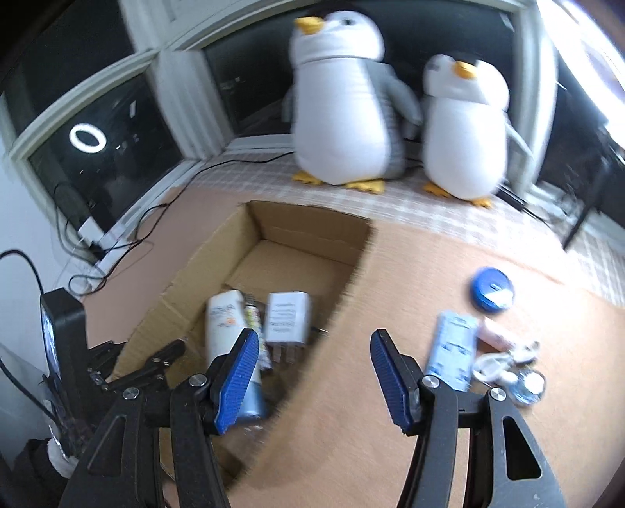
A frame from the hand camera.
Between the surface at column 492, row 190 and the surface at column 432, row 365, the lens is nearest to the surface at column 432, row 365.
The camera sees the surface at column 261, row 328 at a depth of 221 mm.
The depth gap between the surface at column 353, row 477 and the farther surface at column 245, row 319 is 85 mm.
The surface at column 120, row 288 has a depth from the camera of 333 mm.
